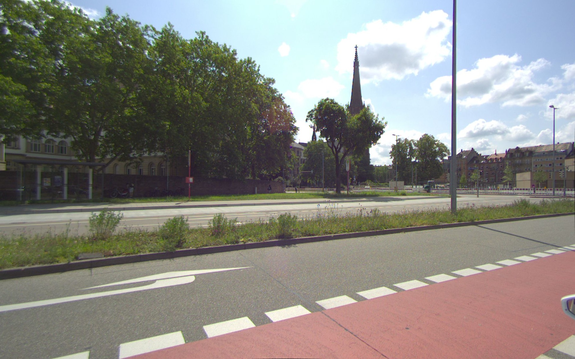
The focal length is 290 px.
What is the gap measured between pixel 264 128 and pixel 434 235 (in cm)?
4024

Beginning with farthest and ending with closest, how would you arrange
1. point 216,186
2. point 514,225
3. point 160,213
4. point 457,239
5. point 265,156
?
point 265,156, point 216,186, point 160,213, point 514,225, point 457,239

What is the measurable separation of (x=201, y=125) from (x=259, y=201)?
14.2 meters

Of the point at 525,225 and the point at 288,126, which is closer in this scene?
the point at 525,225

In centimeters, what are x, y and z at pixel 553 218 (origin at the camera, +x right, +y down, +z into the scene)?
(1077, 146, 1202)

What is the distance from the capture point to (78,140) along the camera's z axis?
2728 centimetres

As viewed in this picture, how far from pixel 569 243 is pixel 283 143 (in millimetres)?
41206

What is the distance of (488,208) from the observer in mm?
13954

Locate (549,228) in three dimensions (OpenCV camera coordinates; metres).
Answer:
(8.50, 1.47, 9.62)

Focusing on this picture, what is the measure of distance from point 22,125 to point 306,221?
80.1ft

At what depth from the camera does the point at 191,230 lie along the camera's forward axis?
24.4ft

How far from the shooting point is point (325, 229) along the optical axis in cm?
786

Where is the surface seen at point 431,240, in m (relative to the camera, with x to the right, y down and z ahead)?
(3.56, 1.42, 7.43)

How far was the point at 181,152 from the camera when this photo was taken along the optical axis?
3560 centimetres

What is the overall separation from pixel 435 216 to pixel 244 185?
37.6m

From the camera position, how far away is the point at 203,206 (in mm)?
18120

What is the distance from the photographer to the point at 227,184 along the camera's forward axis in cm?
4252

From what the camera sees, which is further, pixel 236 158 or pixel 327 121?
pixel 236 158

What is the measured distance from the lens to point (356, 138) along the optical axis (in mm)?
32488

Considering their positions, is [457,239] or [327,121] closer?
[457,239]

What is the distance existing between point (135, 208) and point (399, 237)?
14.6m

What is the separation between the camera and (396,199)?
25988mm

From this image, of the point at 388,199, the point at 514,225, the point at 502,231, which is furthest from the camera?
the point at 388,199
